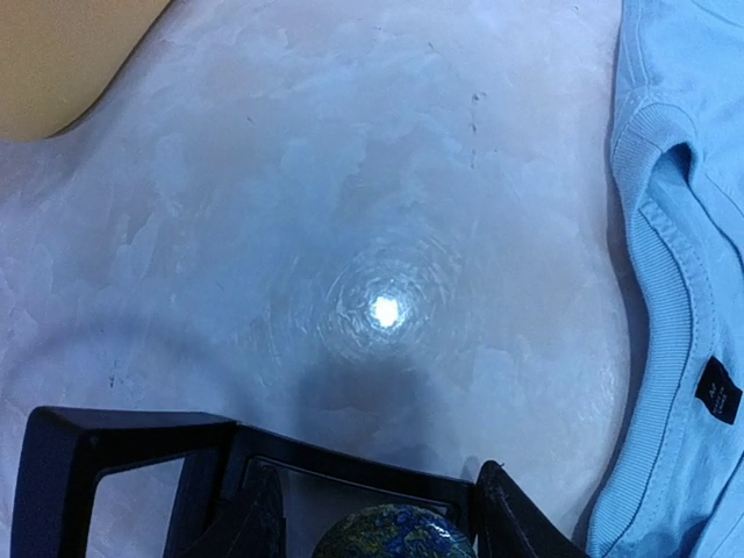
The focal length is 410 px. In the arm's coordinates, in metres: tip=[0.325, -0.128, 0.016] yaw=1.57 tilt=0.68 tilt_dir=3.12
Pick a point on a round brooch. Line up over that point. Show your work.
Round brooch: pixel (392, 536)
Where the gripper would land: (377, 482)
Error right in the image ≈ 0.003 m
Error up in the image ≈ -0.007 m
Image right, in the arm's axes = (cos(yaw), sin(yaw)) = (cos(1.57), sin(1.57)) = (0.001, 1.000)
Image up, in the arm's axes = (-sin(yaw), cos(yaw)) = (-1.000, 0.001)
Move = error right * image right + error up * image up = 0.003 * (0.001, 1.000) + (-0.007) * (-1.000, 0.001) = (0.007, 0.003) m
New position = tip + move = (0.325, -0.128) + (0.007, 0.003) = (0.332, -0.125) m
Distance to move = sqrt(0.007^2 + 0.003^2) = 0.008 m
Already lined up (within 0.02 m)? 0.008 < 0.02, so yes
